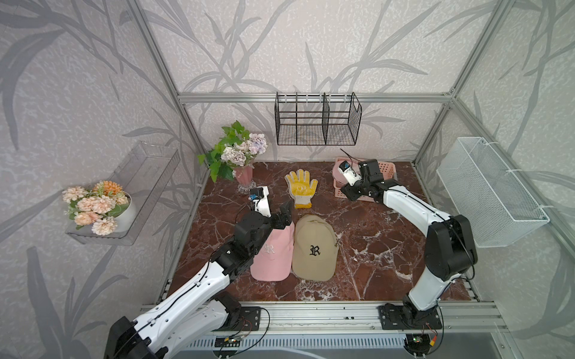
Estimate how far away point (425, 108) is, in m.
1.03
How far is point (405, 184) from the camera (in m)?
1.14
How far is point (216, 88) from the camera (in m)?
0.95
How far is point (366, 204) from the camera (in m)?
1.06
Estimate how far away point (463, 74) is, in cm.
88.2
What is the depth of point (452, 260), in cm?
48.4
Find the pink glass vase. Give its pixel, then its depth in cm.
(246, 185), 107.1 cm
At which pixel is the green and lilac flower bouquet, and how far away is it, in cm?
(235, 153), 84.3 cm
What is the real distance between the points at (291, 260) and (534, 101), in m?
0.94
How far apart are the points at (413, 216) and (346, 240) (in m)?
0.42
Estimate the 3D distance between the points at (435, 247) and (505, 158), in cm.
48.8
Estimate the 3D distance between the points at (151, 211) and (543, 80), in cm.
119.6
